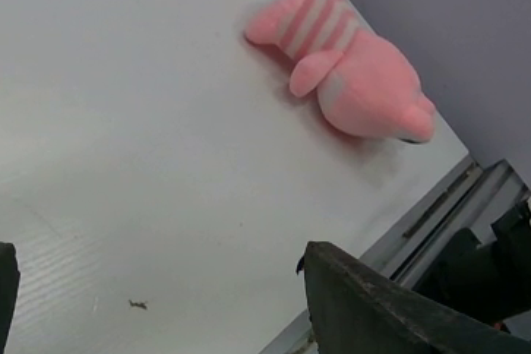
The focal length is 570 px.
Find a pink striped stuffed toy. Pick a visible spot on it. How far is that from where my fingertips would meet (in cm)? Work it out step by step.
Where the fingertips would meet: pixel (160, 253), depth ~ 14.9 cm
Pink striped stuffed toy: pixel (364, 84), depth ~ 50.5 cm
Forward = object depth - fingertip depth = 50.5 - 14.9 = 35.6 cm
Right of the fingertips ~ 16.7 cm
Down from the fingertips ~ -11.1 cm
Distance = sqrt(forward**2 + right**2 + down**2) = sqrt(35.6**2 + 16.7**2 + (-11.1)**2) = 40.9 cm
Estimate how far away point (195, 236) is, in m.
0.40
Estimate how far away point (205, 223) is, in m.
0.41
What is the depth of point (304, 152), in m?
0.51
